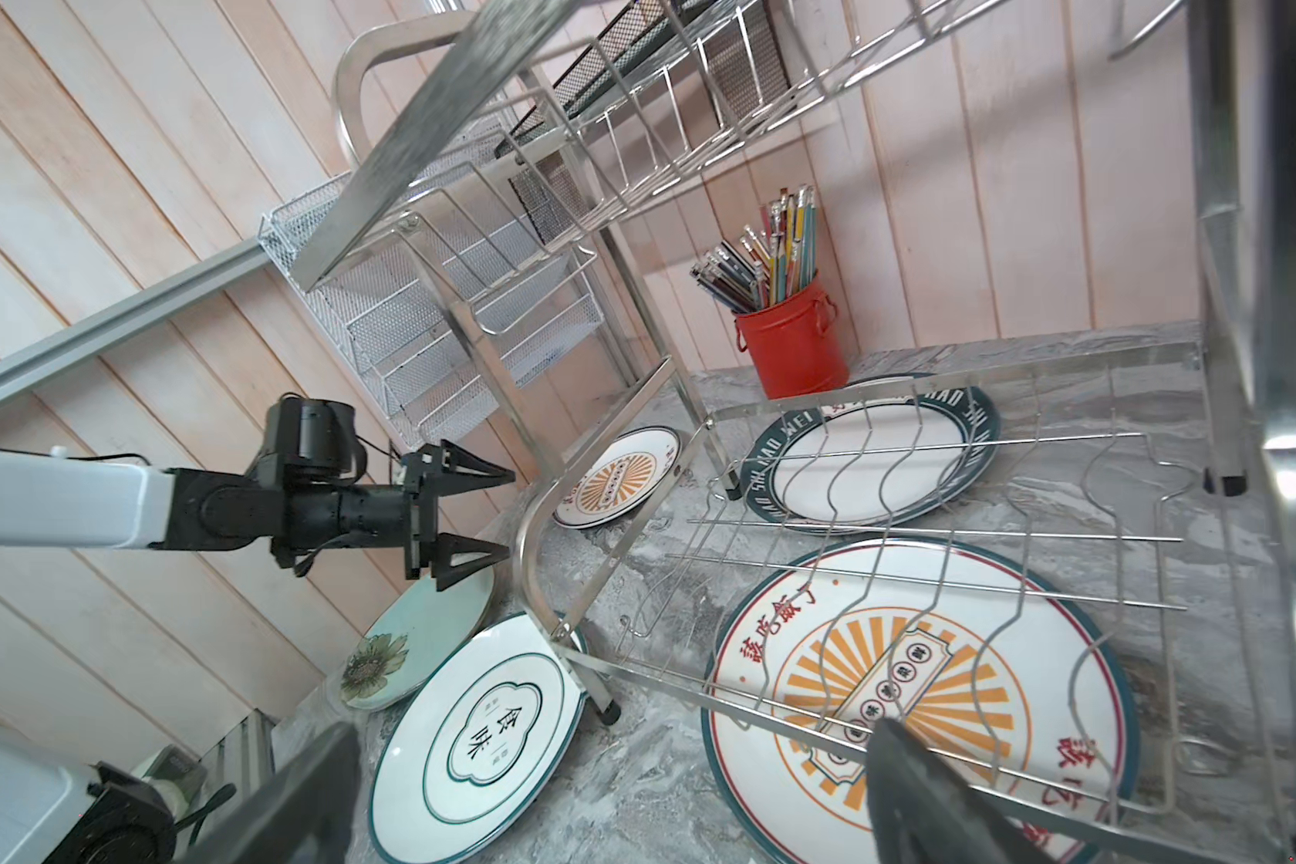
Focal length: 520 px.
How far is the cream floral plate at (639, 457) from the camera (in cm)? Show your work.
True span ≈ 17.3 cm
Edges: (580, 528), (666, 427)
Apparent span = √((666 - 580)² + (528 - 427)²) = 133 px
Distance = focal length × true span / apparent span = 520 × 17.3 / 133 = 67.6 cm
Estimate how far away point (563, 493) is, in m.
0.36
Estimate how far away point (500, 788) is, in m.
0.36
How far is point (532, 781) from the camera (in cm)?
34.5
